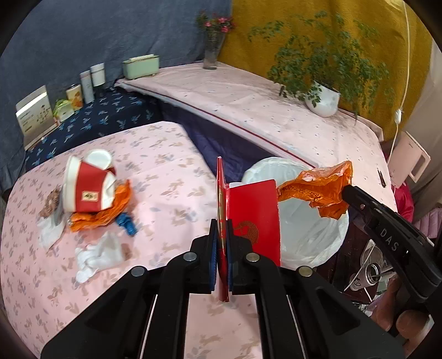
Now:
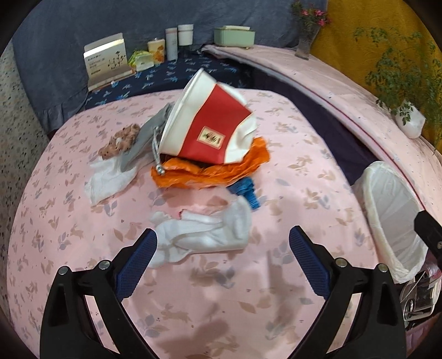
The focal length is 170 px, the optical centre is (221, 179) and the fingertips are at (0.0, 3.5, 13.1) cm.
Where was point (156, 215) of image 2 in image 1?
[76, 250]
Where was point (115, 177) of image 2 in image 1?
[53, 230]
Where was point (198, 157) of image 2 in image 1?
[87, 210]
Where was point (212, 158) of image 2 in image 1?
[94, 208]
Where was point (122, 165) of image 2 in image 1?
[55, 220]
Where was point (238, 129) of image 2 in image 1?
[104, 185]
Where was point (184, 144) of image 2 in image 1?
[76, 205]
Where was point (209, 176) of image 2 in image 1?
[97, 219]
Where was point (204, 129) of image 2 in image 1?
[83, 192]
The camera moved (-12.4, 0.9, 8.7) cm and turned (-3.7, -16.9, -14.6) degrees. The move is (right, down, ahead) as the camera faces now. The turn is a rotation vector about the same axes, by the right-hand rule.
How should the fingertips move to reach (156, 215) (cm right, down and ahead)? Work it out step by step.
In image 1: (76, 250)
Lens distortion: too large to triangulate
Estimated depth ≈ 16.3 cm
Right of the camera ≈ -6.6 cm
Down from the camera ≈ 3.7 cm
Offset = (right, down, depth) - fingertips = (-6.6, 3.7, 16.3) - (0.0, 3.5, 13.1) = (-6.6, 0.2, 3.2) cm
Is that point where the fingertips would close? no
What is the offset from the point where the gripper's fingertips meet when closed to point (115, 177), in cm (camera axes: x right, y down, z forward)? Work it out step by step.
In image 1: (53, 230)
Lens distortion: too large to triangulate
Estimated depth ≈ 19.9 cm
Right of the camera ≈ -14.4 cm
Down from the camera ≈ -0.2 cm
Offset = (right, down, depth) - fingertips = (-14.4, -0.2, 19.9) - (0.0, 3.5, 13.1) = (-14.4, -3.7, 6.8) cm
Is that point where the fingertips would close? no
